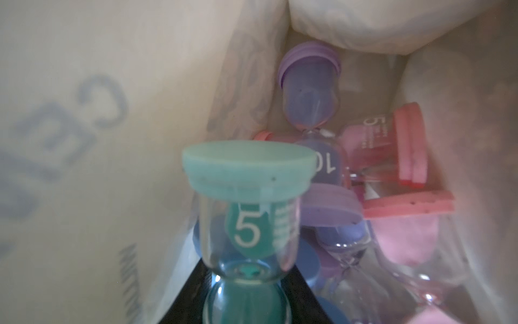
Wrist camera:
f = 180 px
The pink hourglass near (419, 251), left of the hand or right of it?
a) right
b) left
a
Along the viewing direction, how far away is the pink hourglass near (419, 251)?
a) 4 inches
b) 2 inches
a
